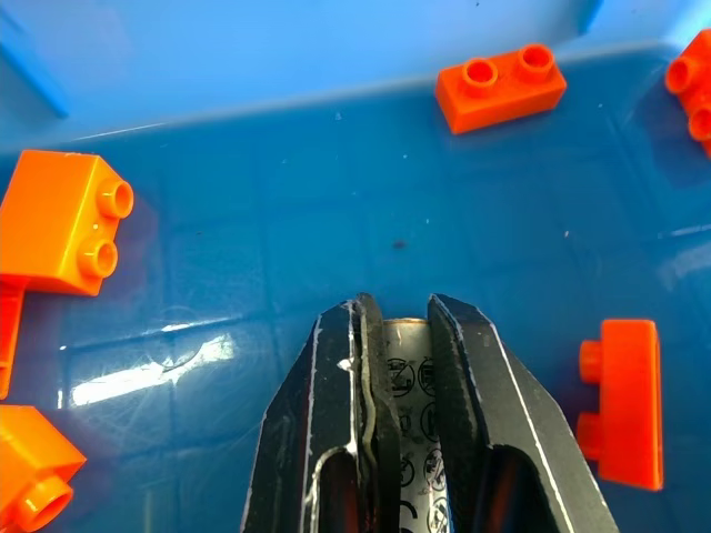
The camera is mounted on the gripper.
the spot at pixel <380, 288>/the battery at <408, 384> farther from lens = The spot at pixel <380, 288>.
